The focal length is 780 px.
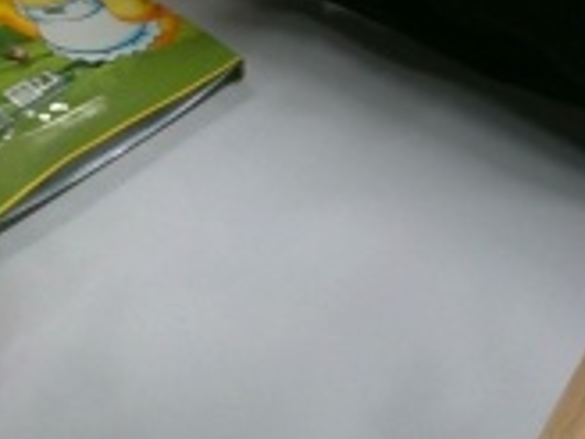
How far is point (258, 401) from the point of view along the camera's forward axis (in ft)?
0.64

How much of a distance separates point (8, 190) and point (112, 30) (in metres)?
0.08

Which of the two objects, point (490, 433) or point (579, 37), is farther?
point (579, 37)

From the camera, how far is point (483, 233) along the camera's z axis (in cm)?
25.3

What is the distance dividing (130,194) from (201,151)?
0.103ft

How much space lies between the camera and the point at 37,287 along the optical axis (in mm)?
207

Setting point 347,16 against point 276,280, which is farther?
point 347,16

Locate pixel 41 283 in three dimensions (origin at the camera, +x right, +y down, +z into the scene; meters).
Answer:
(-0.068, 0.017, 0.208)

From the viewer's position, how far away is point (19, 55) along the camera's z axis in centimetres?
24.1

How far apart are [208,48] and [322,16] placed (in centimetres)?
7.4

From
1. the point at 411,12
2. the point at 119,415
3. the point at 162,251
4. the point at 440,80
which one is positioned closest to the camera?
the point at 119,415

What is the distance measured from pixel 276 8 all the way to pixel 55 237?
0.16 m

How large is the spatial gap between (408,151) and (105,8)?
0.12 metres

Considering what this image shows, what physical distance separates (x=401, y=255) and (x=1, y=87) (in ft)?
0.43

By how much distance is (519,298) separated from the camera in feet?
0.78

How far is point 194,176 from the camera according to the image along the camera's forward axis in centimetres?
24.7

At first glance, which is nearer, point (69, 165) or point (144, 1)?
point (69, 165)

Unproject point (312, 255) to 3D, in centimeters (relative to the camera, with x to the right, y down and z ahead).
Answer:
(0.6, 1.1, 23.3)

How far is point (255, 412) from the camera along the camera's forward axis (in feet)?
0.64

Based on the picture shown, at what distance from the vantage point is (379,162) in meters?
0.27

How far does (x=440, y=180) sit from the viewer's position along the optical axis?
0.879ft

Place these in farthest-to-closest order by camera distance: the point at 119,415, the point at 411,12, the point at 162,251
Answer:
the point at 411,12, the point at 162,251, the point at 119,415

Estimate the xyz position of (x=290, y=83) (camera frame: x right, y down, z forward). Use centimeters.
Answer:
(-0.1, -5.1, 29.1)
